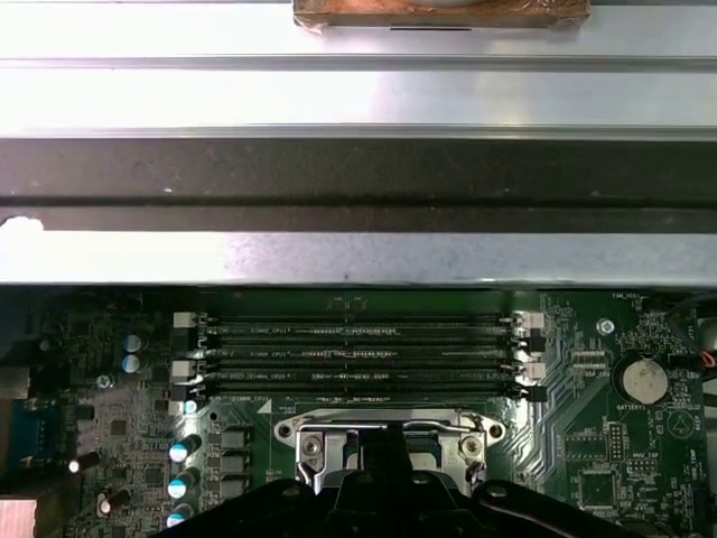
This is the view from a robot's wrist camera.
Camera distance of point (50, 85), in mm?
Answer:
Around 234 mm.
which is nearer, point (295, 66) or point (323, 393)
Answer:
Point (323, 393).
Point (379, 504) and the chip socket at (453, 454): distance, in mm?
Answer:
Around 101 mm.
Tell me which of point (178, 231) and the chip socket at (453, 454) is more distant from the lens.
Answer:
The chip socket at (453, 454).
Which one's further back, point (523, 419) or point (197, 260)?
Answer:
Point (523, 419).
